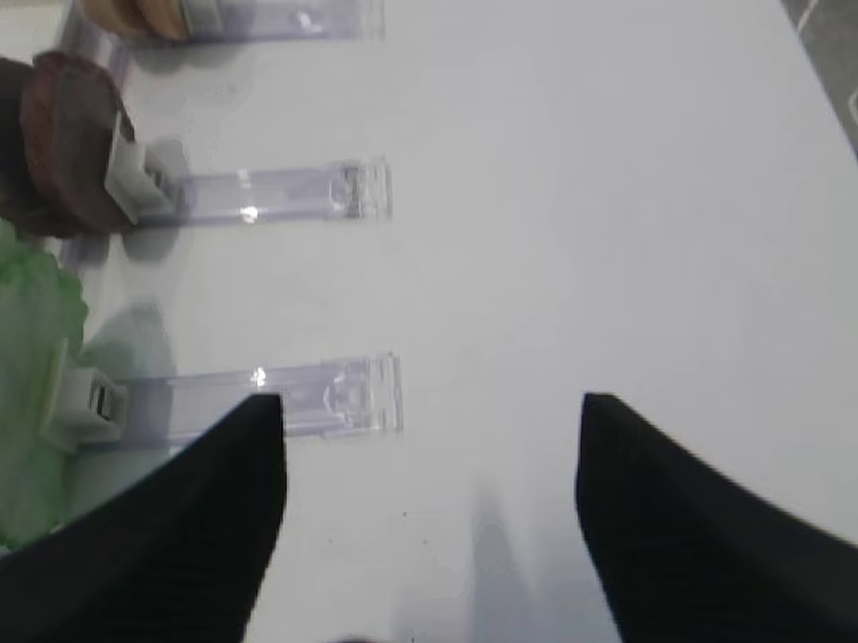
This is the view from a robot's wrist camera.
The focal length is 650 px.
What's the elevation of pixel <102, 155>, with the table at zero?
about 0.05 m

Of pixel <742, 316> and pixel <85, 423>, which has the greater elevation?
pixel <85, 423>

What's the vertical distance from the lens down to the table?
about 0.30 m

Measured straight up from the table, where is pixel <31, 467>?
about 0.04 m

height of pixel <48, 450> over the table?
about 0.03 m

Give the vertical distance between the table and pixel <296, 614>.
about 0.00 m

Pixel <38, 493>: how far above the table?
about 0.03 m

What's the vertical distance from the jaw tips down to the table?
about 0.18 m

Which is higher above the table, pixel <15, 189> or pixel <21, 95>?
pixel <21, 95>

